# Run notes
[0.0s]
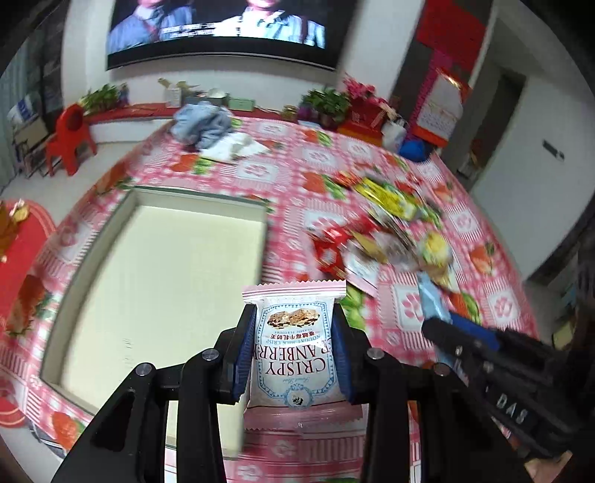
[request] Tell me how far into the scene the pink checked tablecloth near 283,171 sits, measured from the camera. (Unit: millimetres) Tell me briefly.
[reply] Roughly 418 mm from the viewpoint.
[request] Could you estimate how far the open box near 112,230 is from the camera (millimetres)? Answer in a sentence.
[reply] That's 231 mm.
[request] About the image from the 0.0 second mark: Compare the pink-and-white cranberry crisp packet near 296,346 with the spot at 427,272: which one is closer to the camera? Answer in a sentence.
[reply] That would be the pink-and-white cranberry crisp packet near 296,346.
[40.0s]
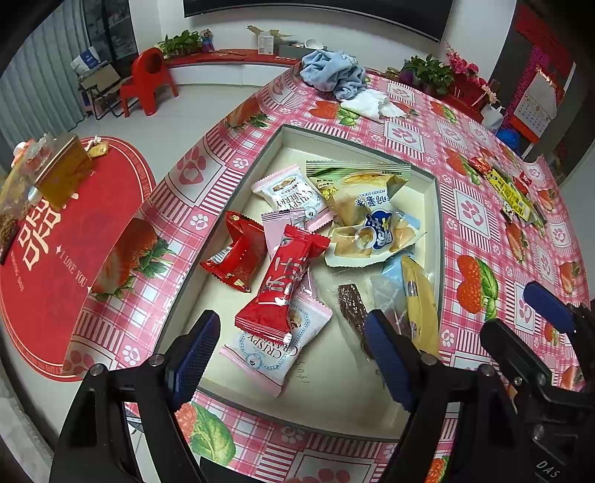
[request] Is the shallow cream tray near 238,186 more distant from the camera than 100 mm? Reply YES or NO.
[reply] YES
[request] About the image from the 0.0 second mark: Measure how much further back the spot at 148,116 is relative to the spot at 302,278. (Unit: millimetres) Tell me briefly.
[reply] Something like 908 mm.
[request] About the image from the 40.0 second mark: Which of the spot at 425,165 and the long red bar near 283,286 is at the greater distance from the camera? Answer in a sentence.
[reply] The spot at 425,165, it's more distant.
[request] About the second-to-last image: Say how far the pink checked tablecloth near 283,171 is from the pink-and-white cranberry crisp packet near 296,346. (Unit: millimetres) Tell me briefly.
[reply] Around 378 mm, point to point.
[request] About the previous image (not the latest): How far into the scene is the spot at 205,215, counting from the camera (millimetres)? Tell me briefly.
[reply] 302 mm.
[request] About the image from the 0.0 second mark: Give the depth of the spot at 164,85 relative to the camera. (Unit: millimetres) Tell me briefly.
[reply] Maybe 1135 mm.
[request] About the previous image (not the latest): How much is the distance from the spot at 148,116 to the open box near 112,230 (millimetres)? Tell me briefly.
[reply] About 1566 mm.
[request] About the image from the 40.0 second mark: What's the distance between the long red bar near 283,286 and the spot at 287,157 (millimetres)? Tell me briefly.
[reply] Looks like 186 mm.
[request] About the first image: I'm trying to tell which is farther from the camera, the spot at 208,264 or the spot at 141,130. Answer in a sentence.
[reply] The spot at 141,130, it's more distant.
